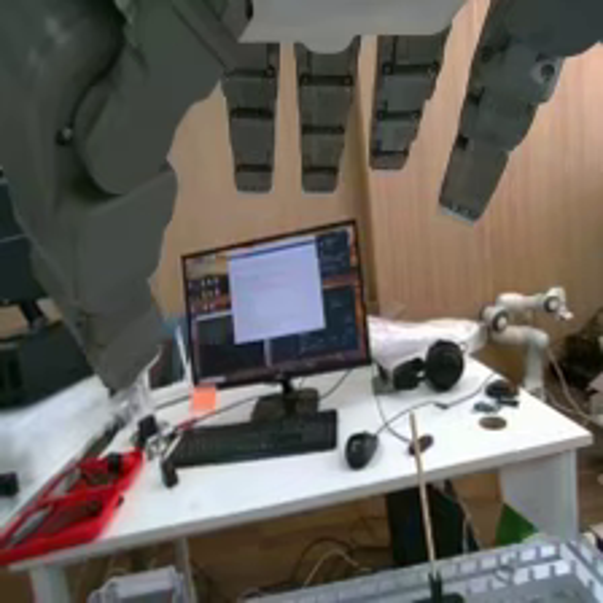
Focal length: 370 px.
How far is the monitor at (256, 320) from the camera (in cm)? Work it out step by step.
Real size ≈ 52.9 cm
Edge pixels: (190, 327), (364, 310)
Size in the image = √((364 - 190)² + (327 - 310)²) = 175 px
Depth = focal length × real size / size in the image = 370 × 52.9 / 175 = 111.8 cm
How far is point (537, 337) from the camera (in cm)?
246.3
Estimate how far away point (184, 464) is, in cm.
92.6
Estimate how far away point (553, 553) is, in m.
0.438
